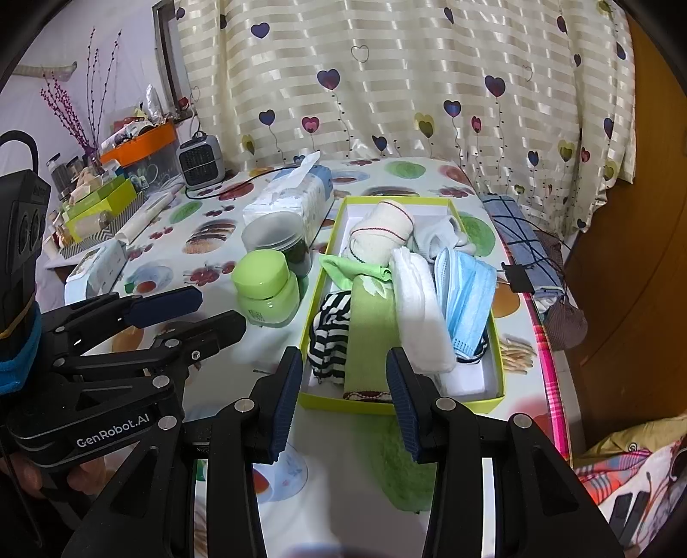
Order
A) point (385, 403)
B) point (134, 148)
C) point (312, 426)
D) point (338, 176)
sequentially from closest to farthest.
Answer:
point (385, 403) → point (312, 426) → point (338, 176) → point (134, 148)

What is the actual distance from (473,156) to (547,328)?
51.5cm

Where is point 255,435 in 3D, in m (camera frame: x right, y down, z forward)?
(-0.025, 0.043, 0.065)

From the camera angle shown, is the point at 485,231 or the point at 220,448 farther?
the point at 485,231

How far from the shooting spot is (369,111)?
589 millimetres

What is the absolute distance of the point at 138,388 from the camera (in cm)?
6.8

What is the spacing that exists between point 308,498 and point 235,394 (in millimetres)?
110

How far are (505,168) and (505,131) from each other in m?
0.119

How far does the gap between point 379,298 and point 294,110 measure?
64.6cm

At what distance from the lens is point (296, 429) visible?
180 millimetres

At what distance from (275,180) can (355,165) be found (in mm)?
246

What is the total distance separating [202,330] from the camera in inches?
4.65

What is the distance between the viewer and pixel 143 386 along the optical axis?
70mm

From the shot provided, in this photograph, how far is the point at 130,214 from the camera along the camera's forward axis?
0.581m

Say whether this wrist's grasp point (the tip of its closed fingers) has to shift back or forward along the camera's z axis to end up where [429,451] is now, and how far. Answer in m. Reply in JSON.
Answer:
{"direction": "back", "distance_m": 0.064}

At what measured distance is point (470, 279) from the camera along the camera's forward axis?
0.192 m

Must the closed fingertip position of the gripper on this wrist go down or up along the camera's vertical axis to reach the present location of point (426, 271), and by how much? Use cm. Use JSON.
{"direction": "up", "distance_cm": 4.9}

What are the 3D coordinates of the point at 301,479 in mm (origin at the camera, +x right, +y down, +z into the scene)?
(-29, 136, 151)

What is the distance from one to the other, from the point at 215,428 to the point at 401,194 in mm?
436

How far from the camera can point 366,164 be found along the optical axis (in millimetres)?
538

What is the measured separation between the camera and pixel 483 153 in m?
0.619

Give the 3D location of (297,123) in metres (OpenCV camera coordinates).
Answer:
(-0.121, -0.451, 0.618)

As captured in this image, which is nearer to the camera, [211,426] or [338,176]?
[211,426]

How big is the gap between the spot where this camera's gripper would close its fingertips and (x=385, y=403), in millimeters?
54

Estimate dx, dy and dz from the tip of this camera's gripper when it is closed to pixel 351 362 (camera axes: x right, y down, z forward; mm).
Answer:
(5, 17, 53)

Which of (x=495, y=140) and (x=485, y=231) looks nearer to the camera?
(x=485, y=231)

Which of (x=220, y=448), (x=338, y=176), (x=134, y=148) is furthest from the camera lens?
(x=134, y=148)
